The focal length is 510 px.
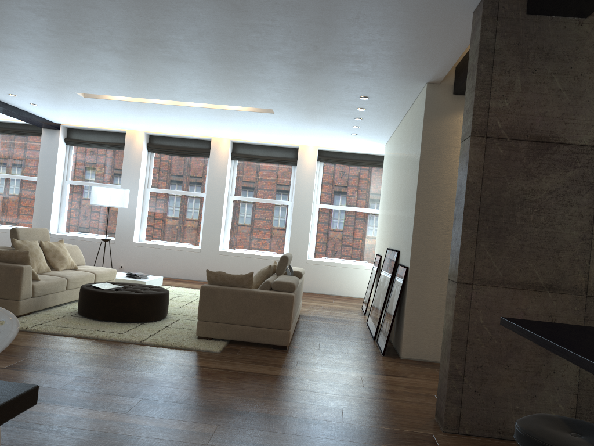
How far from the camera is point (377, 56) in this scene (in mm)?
4906

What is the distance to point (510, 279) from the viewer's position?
3.49 metres

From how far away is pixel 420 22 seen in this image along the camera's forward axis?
4060 millimetres

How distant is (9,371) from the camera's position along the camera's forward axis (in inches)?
152

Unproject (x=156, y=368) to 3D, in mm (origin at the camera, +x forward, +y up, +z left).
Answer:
(4324, -1221, 1178)

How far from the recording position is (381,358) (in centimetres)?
547

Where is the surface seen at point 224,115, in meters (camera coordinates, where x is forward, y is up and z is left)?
(8.36, 1.74, 1.17)

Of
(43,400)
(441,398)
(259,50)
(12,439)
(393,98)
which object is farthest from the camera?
(393,98)

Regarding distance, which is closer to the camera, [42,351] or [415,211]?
[42,351]

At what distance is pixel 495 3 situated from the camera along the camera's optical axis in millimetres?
3531

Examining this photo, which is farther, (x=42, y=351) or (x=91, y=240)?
(x=91, y=240)

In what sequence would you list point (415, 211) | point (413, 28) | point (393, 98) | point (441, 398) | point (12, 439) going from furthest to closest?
1. point (393, 98)
2. point (415, 211)
3. point (413, 28)
4. point (441, 398)
5. point (12, 439)

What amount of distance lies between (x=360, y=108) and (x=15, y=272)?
4.65 metres

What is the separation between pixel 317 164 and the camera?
36.0ft

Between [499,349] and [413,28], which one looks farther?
[413,28]

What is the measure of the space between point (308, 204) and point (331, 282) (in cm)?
167

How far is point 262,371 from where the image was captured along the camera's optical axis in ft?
14.9

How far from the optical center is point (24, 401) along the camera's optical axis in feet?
4.90

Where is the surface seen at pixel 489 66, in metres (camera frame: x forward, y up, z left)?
(3.52, 1.07, -1.32)

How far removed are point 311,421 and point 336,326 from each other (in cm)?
364

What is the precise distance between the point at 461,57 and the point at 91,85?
4914mm

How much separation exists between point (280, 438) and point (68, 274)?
471 cm

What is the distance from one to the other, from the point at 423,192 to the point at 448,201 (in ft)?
0.92
